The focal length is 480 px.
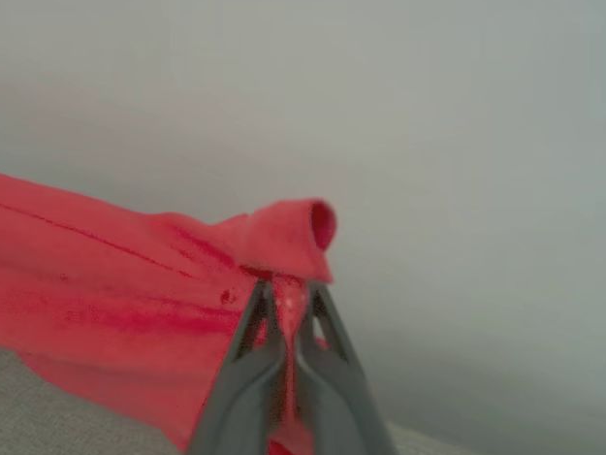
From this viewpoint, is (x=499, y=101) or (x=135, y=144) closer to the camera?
(x=499, y=101)

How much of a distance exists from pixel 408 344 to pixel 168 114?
0.861 feet

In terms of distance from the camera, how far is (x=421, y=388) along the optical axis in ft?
1.415

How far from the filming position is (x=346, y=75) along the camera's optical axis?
26.3cm

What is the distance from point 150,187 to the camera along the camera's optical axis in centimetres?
36.0

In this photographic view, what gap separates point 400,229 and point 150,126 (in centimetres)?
18.3

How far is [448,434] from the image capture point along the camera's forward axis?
465mm

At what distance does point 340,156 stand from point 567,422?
1.044 ft

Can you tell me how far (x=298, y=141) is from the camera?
0.297m

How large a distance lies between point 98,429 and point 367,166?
21.6 centimetres

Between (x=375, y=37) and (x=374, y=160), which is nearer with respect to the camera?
(x=375, y=37)

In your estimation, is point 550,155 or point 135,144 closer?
point 550,155

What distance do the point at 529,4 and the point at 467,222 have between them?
128 mm

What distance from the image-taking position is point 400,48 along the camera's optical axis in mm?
248

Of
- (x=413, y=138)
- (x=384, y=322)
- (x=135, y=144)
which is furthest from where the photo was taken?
(x=384, y=322)

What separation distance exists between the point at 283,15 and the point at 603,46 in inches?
6.00

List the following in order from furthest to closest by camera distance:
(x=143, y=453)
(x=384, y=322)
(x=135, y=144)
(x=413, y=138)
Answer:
(x=384, y=322), (x=135, y=144), (x=413, y=138), (x=143, y=453)

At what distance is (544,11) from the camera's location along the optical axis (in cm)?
22.1

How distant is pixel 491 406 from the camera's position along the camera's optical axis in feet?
1.376

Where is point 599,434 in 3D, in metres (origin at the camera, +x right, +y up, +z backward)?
(0.259, -0.180, -0.404)

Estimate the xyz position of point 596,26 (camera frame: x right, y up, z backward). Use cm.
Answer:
(13.1, 9.0, -21.9)

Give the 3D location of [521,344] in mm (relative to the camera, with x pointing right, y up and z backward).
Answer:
(166, -90, -361)

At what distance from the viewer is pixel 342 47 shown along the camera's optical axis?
254 mm
